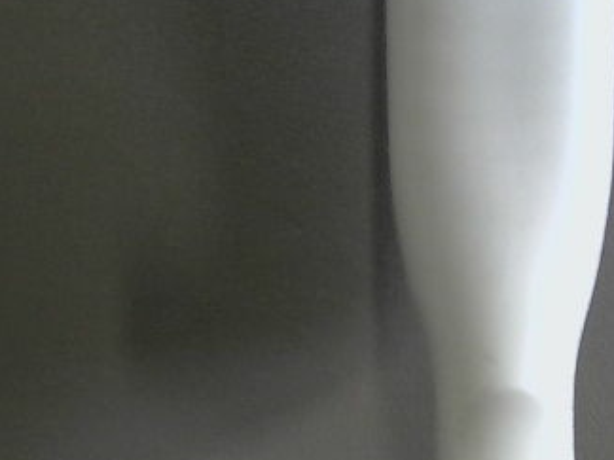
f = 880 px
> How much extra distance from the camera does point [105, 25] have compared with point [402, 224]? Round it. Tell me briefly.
My estimate is 9 cm.
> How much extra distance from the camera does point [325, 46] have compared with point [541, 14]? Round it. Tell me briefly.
My estimate is 9 cm.
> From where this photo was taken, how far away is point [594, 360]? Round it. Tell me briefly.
Its depth is about 21 cm.
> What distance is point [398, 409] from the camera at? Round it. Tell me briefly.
I'd estimate 22 cm.
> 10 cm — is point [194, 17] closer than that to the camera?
no
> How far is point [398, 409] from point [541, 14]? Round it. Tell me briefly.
Just about 12 cm.
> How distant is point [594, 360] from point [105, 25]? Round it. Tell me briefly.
15 cm or so.
